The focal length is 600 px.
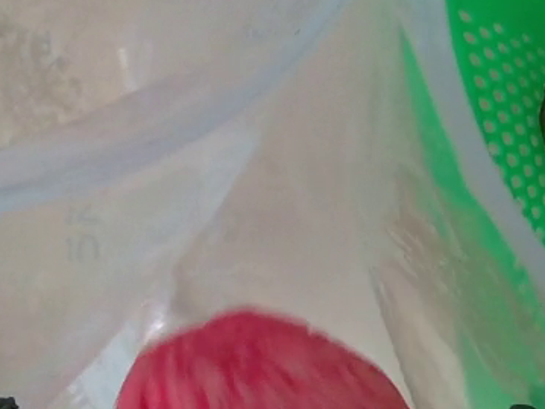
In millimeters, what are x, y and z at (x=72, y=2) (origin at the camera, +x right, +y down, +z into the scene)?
(-140, -141, 420)

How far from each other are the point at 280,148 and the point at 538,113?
14.4 cm

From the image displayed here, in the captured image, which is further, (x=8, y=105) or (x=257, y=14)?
(x=8, y=105)

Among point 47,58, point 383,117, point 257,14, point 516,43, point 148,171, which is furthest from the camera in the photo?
point 47,58

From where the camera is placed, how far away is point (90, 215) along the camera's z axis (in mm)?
415

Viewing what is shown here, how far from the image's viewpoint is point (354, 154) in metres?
0.304

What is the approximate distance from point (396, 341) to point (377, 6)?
0.534ft

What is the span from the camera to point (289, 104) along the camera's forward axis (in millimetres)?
324

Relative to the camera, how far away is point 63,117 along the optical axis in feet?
1.402

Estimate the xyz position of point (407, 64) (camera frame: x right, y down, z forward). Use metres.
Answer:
(0.064, -0.066, 0.287)

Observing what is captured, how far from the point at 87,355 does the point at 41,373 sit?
6.0 cm

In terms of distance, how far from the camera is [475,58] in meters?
0.191

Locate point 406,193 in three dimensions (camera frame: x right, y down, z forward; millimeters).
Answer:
(64, -5, 287)

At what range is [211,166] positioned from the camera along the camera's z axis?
0.355m

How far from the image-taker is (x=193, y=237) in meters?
0.362

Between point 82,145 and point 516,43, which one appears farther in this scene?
point 82,145

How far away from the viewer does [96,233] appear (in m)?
0.411

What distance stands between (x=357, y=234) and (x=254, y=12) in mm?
136

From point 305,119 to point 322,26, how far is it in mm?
48

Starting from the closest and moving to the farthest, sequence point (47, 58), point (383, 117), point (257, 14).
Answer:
point (383, 117) < point (257, 14) < point (47, 58)

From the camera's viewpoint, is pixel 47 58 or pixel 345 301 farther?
pixel 47 58

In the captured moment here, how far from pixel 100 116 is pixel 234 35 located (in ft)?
0.392

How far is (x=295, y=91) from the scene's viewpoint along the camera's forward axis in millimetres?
322
